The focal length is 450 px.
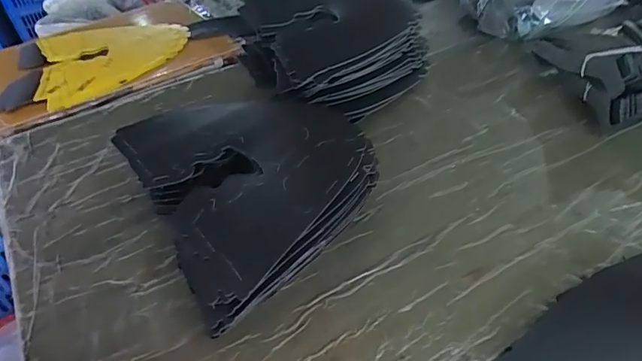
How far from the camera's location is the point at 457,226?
0.47 meters

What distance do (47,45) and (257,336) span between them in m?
0.72

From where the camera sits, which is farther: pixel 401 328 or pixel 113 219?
pixel 113 219

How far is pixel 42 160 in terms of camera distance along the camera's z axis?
0.57 m

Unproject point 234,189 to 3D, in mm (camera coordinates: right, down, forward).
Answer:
(-79, 8, 410)

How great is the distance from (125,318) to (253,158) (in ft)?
0.60

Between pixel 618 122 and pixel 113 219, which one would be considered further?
pixel 618 122

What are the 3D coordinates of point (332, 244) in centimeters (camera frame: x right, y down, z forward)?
(1.2, 6.3, 44.9)

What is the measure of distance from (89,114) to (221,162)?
30.2 centimetres

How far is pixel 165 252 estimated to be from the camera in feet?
1.49

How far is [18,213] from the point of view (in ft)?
1.63

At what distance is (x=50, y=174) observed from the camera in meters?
0.55

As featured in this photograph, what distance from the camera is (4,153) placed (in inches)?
22.52

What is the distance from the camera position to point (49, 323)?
39.6 centimetres

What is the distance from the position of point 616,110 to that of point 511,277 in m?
0.28

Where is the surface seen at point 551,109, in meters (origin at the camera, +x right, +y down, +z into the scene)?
(0.308, -0.095, 0.603)

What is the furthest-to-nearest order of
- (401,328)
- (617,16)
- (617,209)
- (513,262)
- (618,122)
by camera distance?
(617,16) > (618,122) > (617,209) > (513,262) > (401,328)

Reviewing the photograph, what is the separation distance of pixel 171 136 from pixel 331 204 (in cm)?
20.0

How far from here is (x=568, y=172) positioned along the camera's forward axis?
517 millimetres

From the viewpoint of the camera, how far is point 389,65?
0.61m

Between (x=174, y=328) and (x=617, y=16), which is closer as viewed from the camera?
(x=174, y=328)

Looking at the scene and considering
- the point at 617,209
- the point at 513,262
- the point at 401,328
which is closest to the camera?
the point at 401,328

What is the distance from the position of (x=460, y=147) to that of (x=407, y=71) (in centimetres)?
15.1
